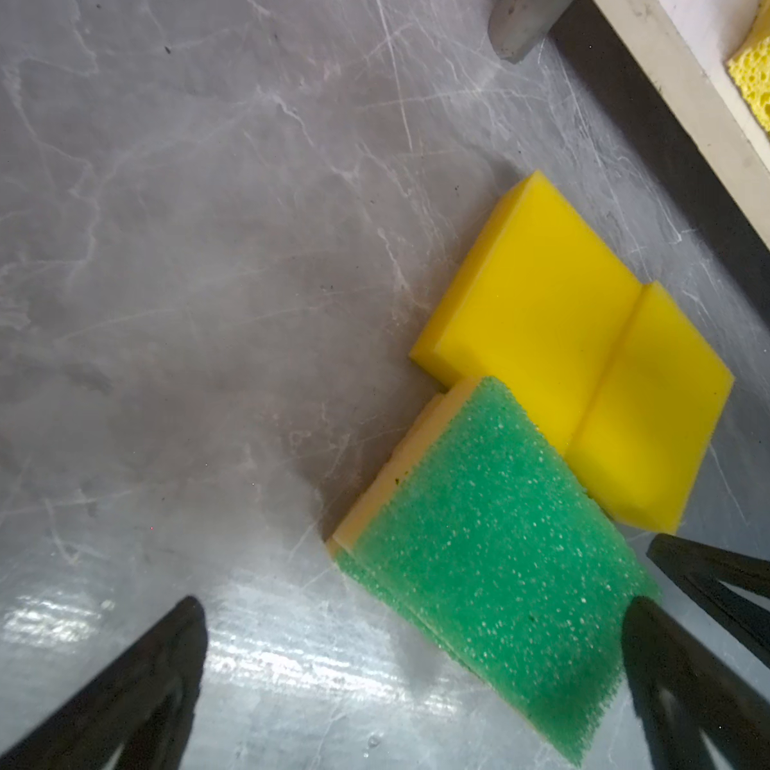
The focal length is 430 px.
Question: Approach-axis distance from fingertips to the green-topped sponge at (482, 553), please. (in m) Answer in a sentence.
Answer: Measured along the approach axis, the fingertips are short of the green-topped sponge at (482, 553) by 0.038 m.

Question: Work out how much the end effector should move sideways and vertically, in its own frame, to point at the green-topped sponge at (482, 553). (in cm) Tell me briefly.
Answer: You'd move 2.2 cm to the right and 2.1 cm down.

